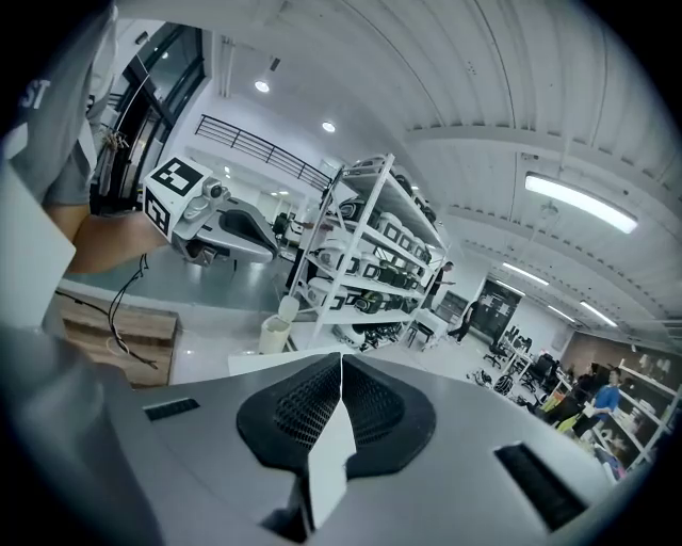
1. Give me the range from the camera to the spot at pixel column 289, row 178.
Roughly 19.4 feet
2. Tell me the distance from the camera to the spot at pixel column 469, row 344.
Roughly 14.2 feet
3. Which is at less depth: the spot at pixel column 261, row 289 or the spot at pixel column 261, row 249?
The spot at pixel column 261, row 249
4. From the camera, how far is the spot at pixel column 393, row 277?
Roughly 6.1 feet
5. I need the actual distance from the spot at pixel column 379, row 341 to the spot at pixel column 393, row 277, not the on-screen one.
Roughly 3.3 feet
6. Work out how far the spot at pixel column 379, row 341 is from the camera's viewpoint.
Roughly 7.3 feet
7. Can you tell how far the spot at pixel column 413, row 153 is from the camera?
Roughly 5.6 feet
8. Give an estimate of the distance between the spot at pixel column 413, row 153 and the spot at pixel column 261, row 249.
Roughly 7.9 feet
